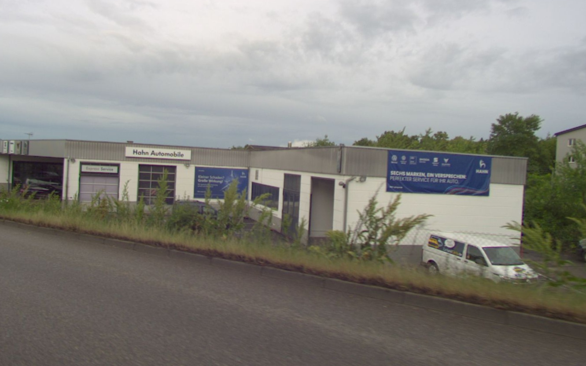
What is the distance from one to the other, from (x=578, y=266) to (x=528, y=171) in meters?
6.25

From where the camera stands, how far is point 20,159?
45739 mm

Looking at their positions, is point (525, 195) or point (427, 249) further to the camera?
point (525, 195)

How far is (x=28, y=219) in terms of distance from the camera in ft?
35.1

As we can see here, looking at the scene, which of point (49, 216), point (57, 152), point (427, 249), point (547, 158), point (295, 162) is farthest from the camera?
point (547, 158)

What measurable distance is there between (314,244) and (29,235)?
18.3m

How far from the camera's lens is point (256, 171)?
35.6 m

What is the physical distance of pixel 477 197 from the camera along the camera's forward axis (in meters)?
23.9

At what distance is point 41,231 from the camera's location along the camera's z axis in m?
9.93

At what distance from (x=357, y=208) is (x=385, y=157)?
8.91ft

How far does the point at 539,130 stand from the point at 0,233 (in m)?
89.8

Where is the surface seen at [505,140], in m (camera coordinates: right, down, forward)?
(37.47, -7.40, 83.83)

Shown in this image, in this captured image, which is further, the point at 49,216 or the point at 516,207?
the point at 516,207

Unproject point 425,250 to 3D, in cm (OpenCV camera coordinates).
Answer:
(593, 298, 2114)

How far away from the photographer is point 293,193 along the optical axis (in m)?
27.6

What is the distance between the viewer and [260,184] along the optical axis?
34.2m

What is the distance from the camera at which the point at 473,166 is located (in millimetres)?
23657

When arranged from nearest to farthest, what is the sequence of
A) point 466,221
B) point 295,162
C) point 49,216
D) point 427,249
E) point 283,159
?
point 49,216, point 427,249, point 466,221, point 295,162, point 283,159

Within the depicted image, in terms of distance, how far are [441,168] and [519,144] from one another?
222ft

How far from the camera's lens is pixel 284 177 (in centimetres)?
2935

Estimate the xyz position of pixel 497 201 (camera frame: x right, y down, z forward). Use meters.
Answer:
(10.43, 0.88, 24.34)

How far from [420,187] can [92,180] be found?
961 inches
